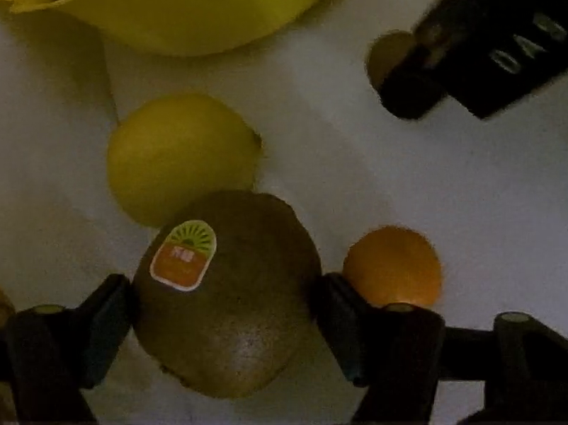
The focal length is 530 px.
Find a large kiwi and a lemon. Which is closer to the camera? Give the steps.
Large kiwi: at (230, 296), depth ~ 13.6 cm
Lemon: at (180, 155), depth ~ 19.7 cm
Comparison: 13.6 < 19.7
Answer: large kiwi
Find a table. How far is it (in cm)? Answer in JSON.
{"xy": [537, 234], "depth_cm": 15.3}
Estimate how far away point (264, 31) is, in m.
0.236
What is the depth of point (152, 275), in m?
0.145
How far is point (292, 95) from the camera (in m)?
0.235
